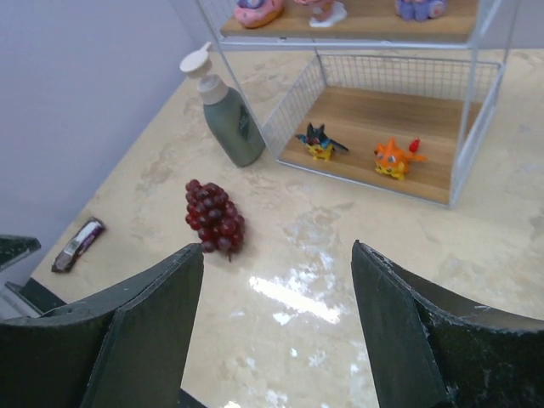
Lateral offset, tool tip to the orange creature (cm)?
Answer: right: 15.4 centimeters
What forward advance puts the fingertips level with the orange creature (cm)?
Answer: 25.2 centimeters
